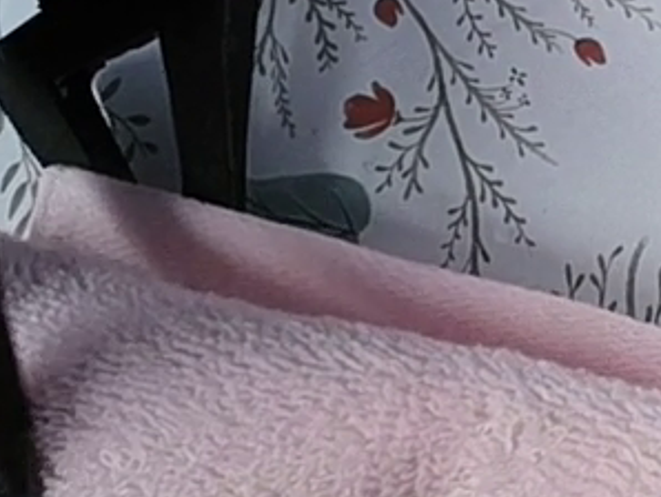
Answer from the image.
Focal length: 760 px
i need the depth for pixel <27, 491>
Options: 9.3 cm | 32.7 cm | 17.5 cm
9.3 cm
Estimate the camera's range to pixel <123, 318>.
Options: 2.1 cm | 1.0 cm | 4.6 cm | 9.9 cm
9.9 cm
Depth estimate for pixel <202, 451>, please.
Options: 9.0 cm | 27.5 cm | 15.7 cm
9.0 cm
Determine whether pixel <289, 382> is positioned at a distance of less than 7 cm from the camera.
Options: Yes | No
No
